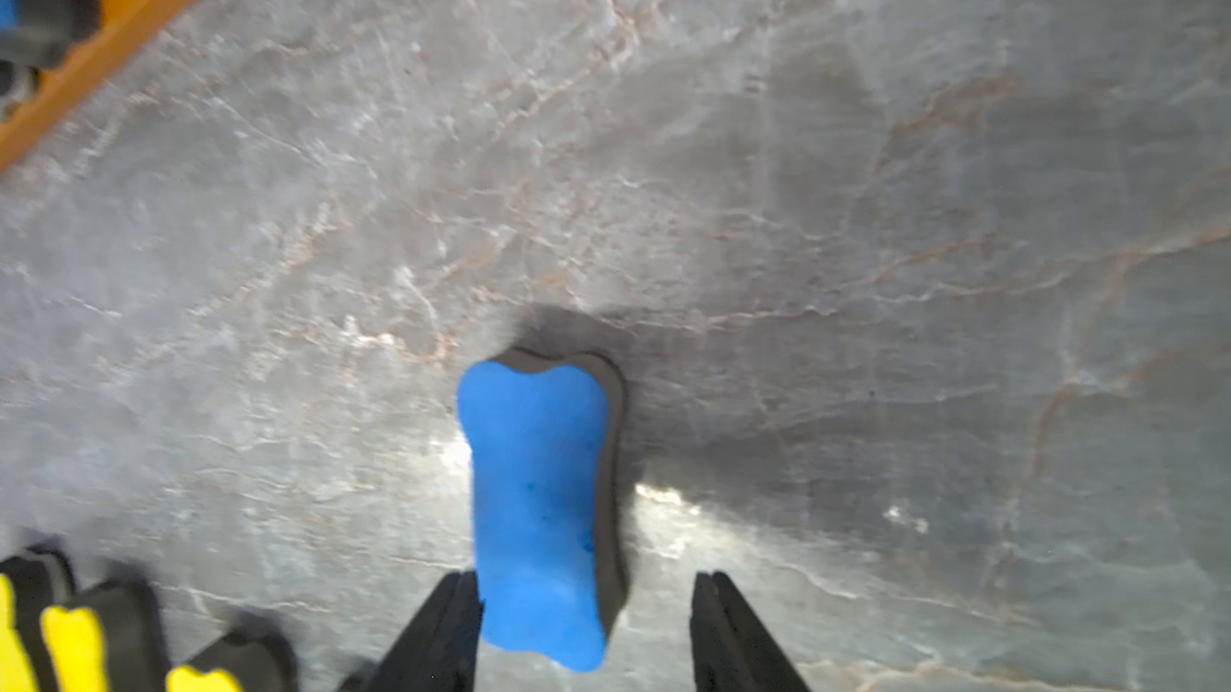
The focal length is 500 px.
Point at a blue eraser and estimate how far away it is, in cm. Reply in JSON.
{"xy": [539, 411], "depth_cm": 11.3}
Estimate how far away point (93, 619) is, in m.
0.19
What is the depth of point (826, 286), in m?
0.11
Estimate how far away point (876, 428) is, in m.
0.11
